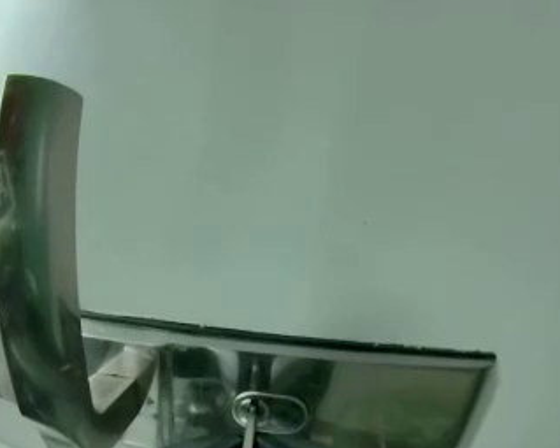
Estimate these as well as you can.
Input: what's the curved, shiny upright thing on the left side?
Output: A metal handle
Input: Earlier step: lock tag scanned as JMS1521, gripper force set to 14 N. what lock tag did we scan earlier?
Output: The lock tag scanned earlier was JMS1521.
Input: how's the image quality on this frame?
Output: It's soft and a bit blurry, with a greenish tint.
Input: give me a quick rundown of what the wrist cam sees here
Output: A shiny metal plate with a rounded lock fitting runs along the bottom, with a thin metal piece sticking out of the lock. A curved metal handle stands on the left. Behind them is a plain pale grey-green surface filling most of the view.
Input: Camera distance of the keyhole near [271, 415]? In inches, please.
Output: 4.3 inches
